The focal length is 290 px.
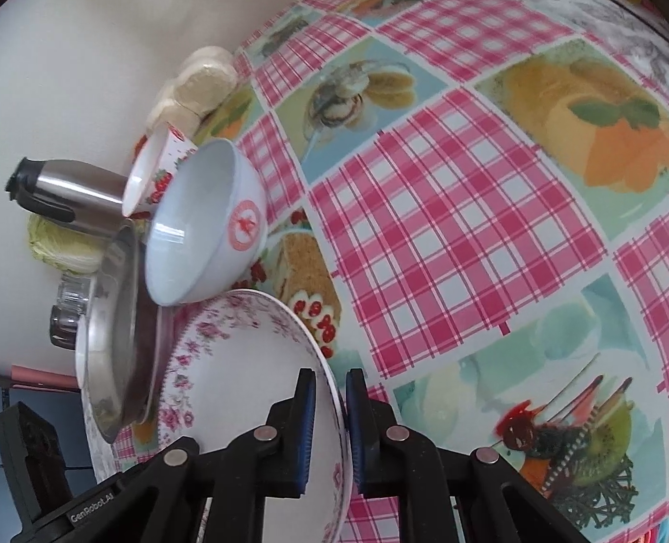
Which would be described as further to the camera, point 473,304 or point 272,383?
point 272,383

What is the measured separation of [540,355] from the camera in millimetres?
94

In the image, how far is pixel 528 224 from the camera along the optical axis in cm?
10.8

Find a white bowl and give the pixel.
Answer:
(207,222)

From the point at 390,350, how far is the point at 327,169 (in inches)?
4.68

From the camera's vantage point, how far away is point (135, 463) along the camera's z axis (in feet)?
0.872

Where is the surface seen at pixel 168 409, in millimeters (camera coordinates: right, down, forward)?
(-131, 106, 185)

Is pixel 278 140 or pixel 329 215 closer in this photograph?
pixel 329 215

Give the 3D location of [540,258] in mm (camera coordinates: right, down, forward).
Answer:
(88, -8, 103)

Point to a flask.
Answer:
(64, 193)

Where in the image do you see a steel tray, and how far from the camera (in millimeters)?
(119, 327), 285 millimeters

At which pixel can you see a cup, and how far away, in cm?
(155, 179), 22.7 cm

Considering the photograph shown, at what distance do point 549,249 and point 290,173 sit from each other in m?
0.169

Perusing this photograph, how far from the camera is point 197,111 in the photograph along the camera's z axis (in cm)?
31.3

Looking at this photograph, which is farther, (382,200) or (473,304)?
(382,200)

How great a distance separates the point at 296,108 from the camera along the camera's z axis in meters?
0.221

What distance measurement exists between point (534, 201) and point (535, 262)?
2.9 cm

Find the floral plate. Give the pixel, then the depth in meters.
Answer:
[245,360], 0.173 meters

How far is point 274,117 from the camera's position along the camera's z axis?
0.237m

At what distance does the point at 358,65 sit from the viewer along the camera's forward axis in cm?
19.3

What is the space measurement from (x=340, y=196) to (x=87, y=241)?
58.2 centimetres

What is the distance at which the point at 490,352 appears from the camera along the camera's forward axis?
0.106m
